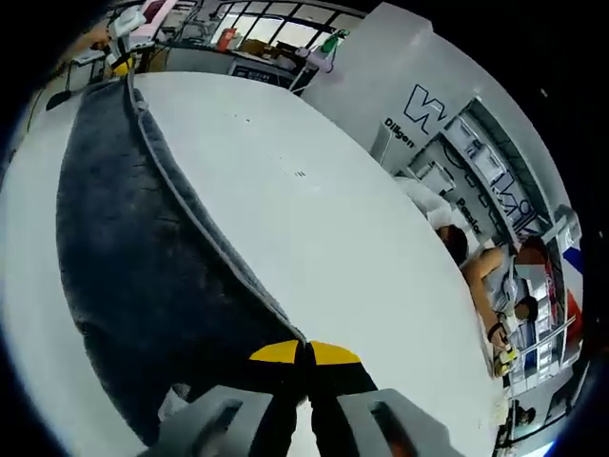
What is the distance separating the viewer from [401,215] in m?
0.555

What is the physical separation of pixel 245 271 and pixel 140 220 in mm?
122

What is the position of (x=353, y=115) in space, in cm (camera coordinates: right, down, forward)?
(60.9, -164.1, 210.1)

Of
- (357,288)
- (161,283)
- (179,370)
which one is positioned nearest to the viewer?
(179,370)

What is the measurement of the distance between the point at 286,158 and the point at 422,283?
401 millimetres

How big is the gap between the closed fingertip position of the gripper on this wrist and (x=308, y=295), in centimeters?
9.6

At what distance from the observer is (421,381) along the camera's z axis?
0.767ft

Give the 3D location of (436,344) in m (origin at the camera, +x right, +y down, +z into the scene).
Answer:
(0.268, 0.202, 0.310)

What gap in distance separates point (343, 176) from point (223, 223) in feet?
1.132

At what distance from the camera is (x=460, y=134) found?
3.916ft

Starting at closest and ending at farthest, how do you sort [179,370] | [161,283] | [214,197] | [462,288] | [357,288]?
[179,370]
[161,283]
[214,197]
[357,288]
[462,288]

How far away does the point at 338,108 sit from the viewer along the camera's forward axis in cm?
212.3

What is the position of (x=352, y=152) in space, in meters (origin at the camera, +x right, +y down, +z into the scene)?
(0.171, -0.335, 0.658)

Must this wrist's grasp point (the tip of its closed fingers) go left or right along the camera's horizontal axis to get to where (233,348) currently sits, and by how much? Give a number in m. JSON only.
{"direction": "left", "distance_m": 0.068}

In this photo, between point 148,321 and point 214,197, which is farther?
point 214,197

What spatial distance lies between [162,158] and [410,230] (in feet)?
1.978

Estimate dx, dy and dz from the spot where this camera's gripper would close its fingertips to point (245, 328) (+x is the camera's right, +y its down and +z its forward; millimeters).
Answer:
(-61, 14, 24)

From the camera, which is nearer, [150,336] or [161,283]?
[150,336]

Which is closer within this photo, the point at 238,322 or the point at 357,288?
the point at 238,322

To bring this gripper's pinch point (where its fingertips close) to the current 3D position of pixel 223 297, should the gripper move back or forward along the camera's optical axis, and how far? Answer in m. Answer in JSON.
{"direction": "forward", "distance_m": 0.029}

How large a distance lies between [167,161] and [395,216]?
0.538 meters

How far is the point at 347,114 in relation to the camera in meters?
2.126

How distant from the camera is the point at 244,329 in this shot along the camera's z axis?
0.151 m

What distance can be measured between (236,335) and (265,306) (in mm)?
38

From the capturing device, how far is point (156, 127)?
0.719 ft

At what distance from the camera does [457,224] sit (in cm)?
153.9

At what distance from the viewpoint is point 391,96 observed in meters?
1.756
